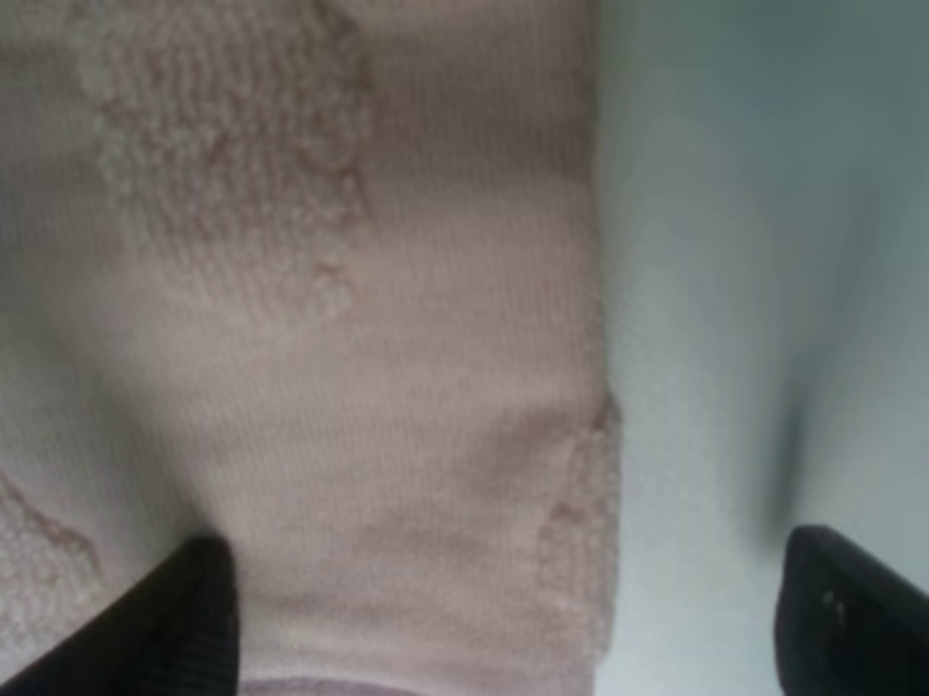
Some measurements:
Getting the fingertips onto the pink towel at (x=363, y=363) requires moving 0.02 metres to the left, 0.03 metres up and 0.00 metres forward.
